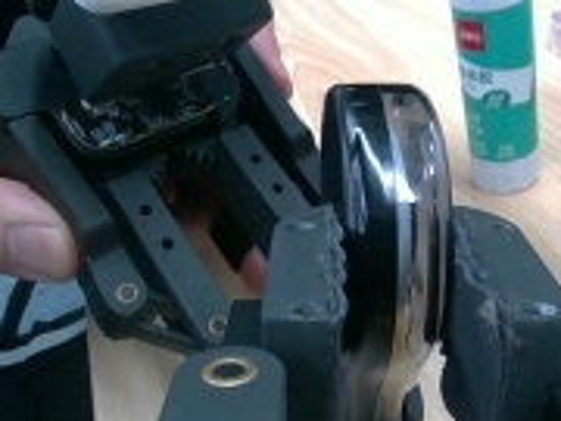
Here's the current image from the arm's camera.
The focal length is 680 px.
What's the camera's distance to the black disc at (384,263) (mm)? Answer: 93 millimetres.
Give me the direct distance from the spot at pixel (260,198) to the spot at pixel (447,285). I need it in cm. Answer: 9.2 centimetres.
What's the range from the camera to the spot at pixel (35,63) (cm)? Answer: 17.3 centimetres.
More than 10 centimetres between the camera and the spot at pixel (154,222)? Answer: Yes.
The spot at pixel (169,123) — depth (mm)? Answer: 172 millimetres.
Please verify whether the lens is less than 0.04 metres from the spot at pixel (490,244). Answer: No.
